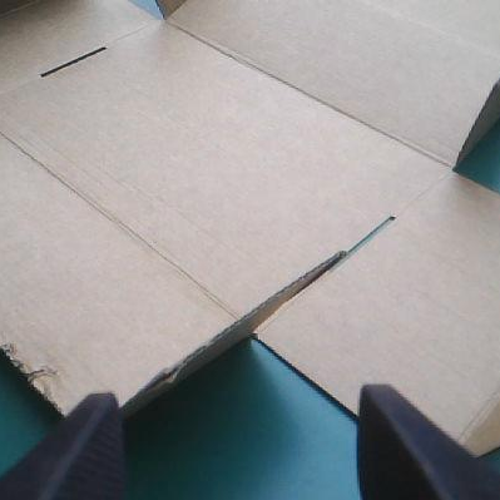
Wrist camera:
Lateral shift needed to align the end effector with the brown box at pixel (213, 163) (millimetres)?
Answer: 11 mm left
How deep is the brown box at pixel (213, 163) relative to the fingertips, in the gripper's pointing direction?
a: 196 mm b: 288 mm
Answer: b
